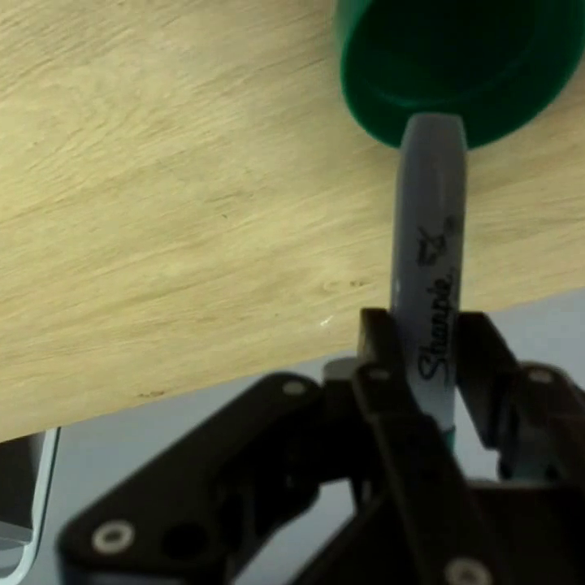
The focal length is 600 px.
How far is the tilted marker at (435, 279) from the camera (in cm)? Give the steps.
Real span: about 1.8 cm
Endpoints: (392, 278), (460, 281)
Span in pixels = sqrt((460 - 392)^2 + (281 - 278)^2) = 68 px
Distance from the camera = focal length * real span / span in pixels = 600 * 1.8 / 68 = 15.9 cm
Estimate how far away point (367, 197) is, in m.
0.366
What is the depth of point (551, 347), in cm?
75.0
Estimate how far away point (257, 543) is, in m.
0.109
